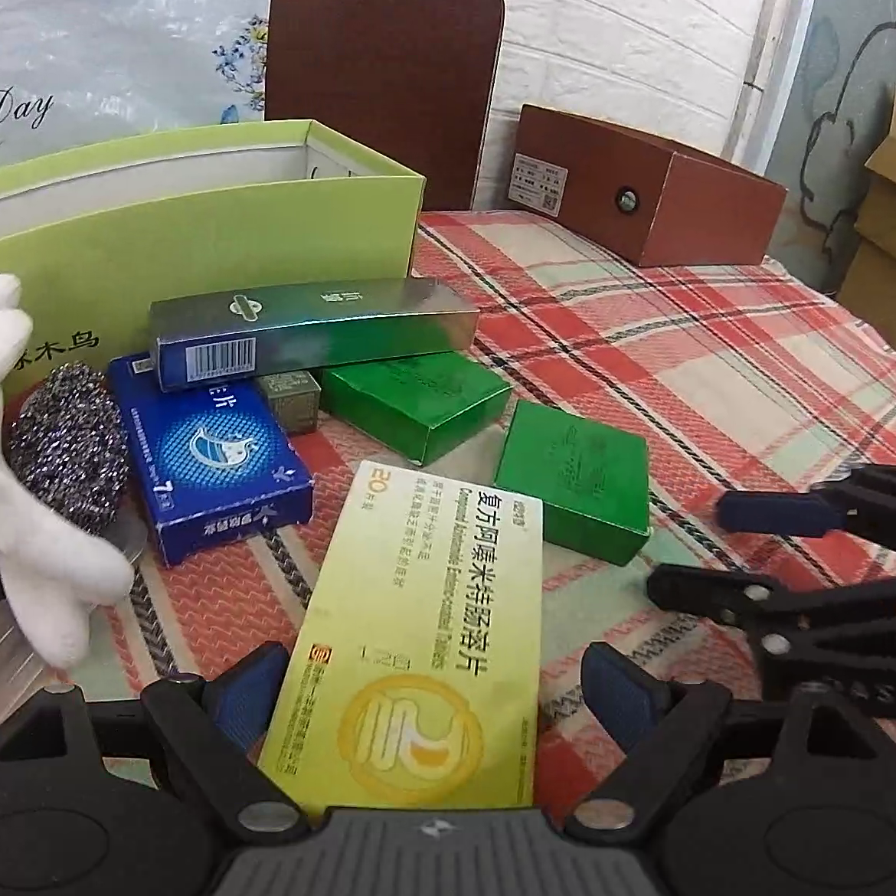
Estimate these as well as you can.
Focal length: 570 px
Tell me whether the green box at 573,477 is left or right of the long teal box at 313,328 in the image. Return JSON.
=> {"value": "right"}
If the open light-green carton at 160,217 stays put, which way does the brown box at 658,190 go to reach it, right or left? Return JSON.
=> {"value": "left"}
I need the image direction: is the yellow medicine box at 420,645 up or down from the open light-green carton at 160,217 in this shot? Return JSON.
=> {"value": "down"}
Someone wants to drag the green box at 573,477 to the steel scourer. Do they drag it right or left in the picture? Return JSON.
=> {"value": "left"}
